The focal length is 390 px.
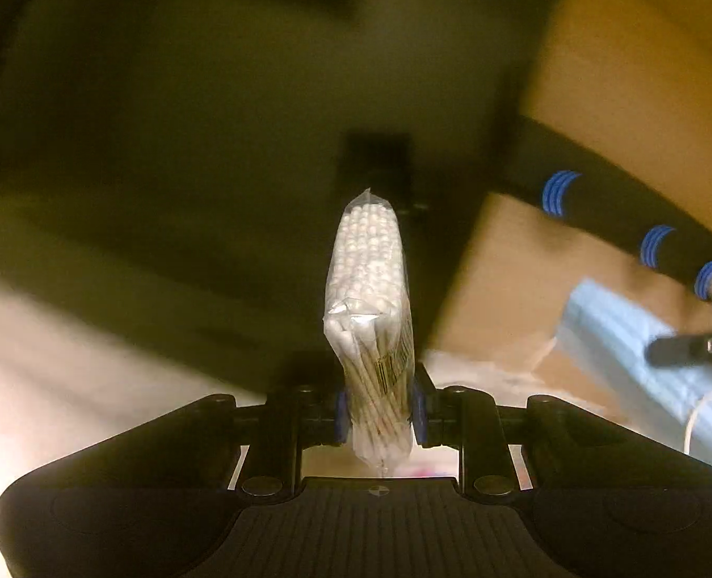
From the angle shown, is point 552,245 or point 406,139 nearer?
point 406,139

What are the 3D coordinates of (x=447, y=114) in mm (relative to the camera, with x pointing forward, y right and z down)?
(267, 67, -131)

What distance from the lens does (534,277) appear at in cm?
42.4

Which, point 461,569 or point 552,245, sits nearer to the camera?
point 461,569

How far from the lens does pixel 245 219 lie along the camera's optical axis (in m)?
0.289

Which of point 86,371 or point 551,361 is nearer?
point 86,371

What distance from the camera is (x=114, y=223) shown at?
28.7 cm

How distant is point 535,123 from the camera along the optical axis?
12.93 inches

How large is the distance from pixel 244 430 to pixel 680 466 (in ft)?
0.316

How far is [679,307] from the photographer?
0.407m

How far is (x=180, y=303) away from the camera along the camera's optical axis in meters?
0.313

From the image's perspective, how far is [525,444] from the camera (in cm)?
8.2

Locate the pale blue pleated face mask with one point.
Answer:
(660, 371)

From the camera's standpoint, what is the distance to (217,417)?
8.2 centimetres

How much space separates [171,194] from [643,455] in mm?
321

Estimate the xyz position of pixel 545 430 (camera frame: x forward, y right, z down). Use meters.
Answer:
(0.073, 0.040, 0.031)

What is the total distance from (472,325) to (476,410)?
0.386m

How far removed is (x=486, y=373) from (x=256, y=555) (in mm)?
432
